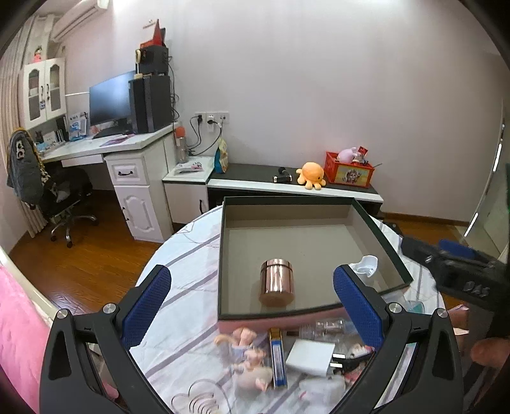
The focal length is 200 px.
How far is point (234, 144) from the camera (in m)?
1.380
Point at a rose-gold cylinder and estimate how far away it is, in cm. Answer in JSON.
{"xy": [277, 279], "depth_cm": 23.3}
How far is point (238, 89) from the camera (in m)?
1.158
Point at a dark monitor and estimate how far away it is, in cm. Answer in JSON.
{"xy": [108, 96], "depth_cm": 102.2}
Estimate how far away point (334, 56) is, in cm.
94.6
